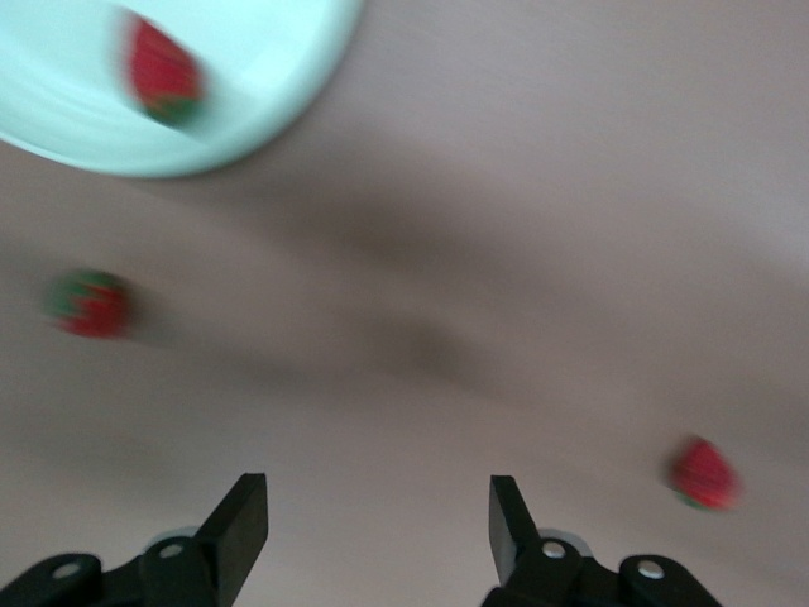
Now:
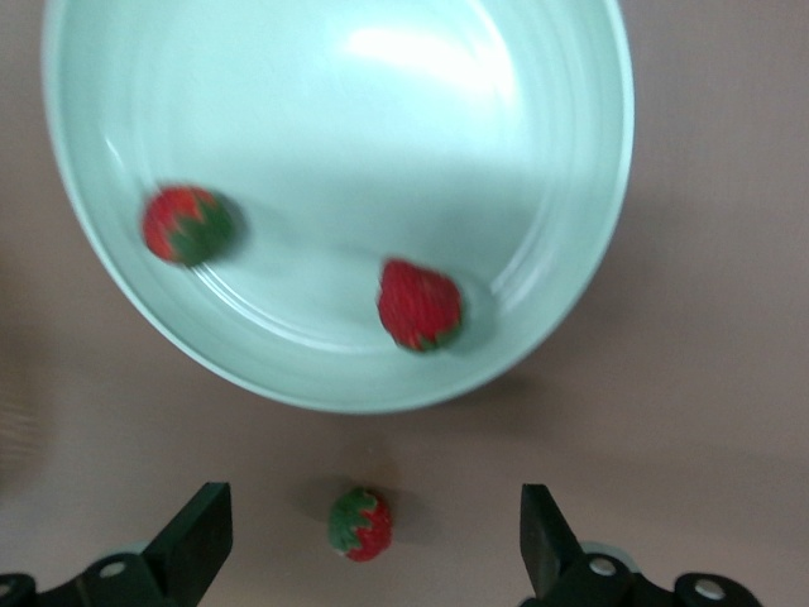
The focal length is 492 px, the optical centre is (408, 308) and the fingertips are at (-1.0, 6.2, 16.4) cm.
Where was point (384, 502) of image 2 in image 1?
[123, 290]
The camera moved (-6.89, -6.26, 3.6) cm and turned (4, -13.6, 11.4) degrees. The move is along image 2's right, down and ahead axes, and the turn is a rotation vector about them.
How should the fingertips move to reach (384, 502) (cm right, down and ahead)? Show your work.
In image 1: (123, 290)
Lens distortion: small
Corrected for the turn = (123, 290) rotated by (-4, 13.6, -11.4) degrees = (266, 365)
Disparity in y = 365 − 502 = -137 px
Pixels from centre = 365 − 308 = 57 px
Depth = (focal length × move down − pixels from centre × move ahead) / disparity = (492 × (-6.26) − 57 × 3.6) / (-137) = (-3079.92 − 205.2) / (-137) = -3285.12 / (-137) = 24.0 cm
Right of the camera = (x − centre x) × depth / focal length = (384 − 408) × 24.0 / 492 = -1.2 cm
Down from the camera = (y − centre y) × depth / focal length = (502 − 308) × 24.0 / 492 = 9.5 cm
Offset = (right, down, depth) − fingertips = (-1.2, 9.5, 24.0) − (-1.0, 6.2, 16.4) = (-0.2, 3.3, 7.6) cm
Between the fingers? no
